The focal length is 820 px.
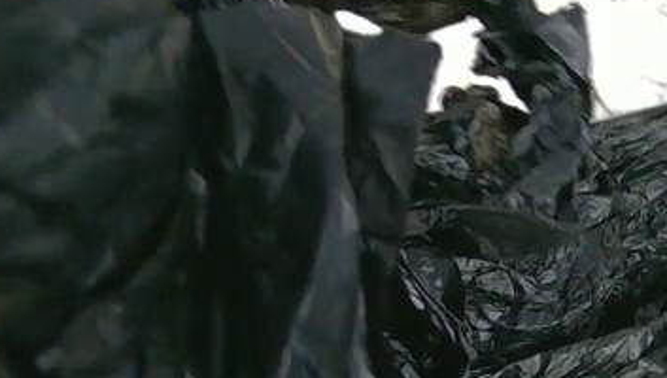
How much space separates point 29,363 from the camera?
71mm

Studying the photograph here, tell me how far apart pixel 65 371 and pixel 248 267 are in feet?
0.058

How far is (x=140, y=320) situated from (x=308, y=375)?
0.016 m

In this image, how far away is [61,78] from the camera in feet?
0.247

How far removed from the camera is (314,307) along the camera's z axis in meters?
0.075

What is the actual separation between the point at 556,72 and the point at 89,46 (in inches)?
3.66

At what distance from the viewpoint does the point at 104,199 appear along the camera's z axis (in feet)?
0.245

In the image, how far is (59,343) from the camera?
0.072 meters

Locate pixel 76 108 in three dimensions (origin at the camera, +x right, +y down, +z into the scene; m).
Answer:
(-0.022, -0.007, 0.075)

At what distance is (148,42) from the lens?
0.079m

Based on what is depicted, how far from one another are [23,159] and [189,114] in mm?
15

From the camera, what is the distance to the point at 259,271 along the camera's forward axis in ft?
0.251

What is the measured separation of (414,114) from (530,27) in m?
0.067

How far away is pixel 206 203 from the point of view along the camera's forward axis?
7.9 cm

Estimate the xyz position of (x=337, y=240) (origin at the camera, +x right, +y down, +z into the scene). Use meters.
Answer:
(0.001, 0.005, 0.077)

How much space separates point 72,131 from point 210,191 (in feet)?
0.042

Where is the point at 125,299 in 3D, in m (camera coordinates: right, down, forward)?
(-0.018, 0.010, 0.075)

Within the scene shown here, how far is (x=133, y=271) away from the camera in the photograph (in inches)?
2.97
